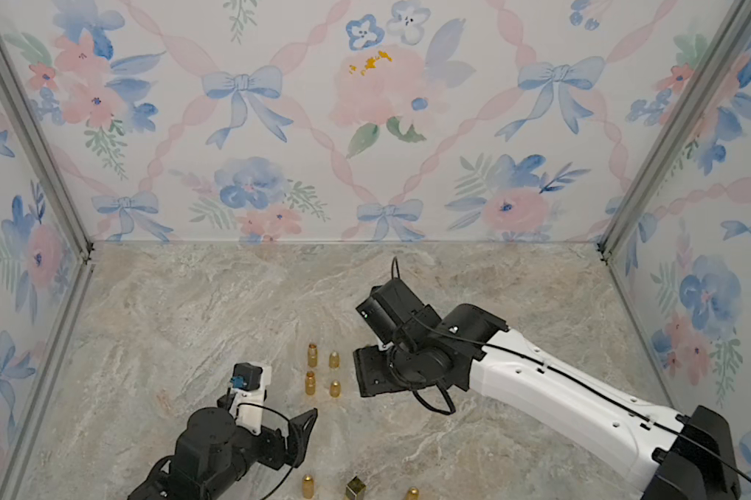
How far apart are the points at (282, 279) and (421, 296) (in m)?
0.30
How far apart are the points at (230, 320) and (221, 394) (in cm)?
17.0
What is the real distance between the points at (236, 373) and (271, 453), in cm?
11.8
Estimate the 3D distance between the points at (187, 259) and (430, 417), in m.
0.61
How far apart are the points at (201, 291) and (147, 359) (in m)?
0.19
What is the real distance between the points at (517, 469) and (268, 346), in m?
0.49
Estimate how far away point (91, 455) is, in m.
0.93
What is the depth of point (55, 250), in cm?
117.0
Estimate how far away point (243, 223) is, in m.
1.23
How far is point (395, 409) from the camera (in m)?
0.98
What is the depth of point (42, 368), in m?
1.09
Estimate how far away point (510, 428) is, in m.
0.96
